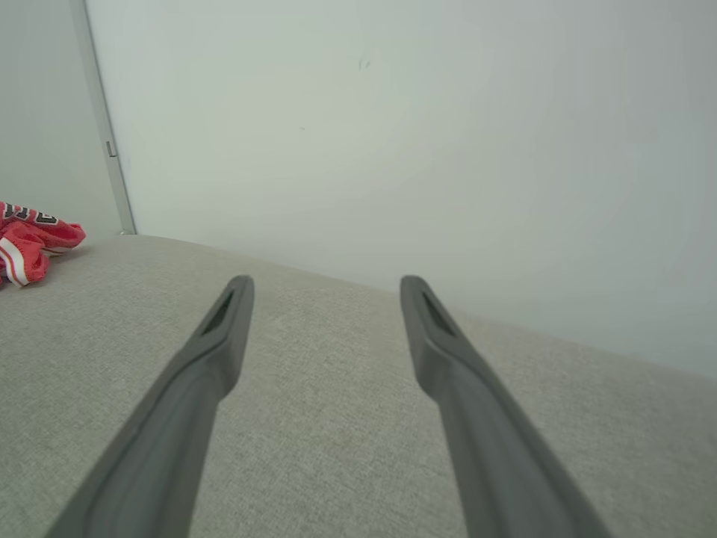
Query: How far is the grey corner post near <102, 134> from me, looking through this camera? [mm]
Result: Somewhere near 797 mm.
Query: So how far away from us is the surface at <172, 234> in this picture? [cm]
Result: Estimated at 84.9 cm.
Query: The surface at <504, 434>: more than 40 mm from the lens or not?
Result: yes
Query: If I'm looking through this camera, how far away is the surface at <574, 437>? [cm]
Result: Roughly 23.8 cm from the viewpoint.
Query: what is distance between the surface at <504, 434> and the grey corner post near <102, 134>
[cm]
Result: About 102.7 cm.
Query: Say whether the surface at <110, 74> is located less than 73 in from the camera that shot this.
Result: yes
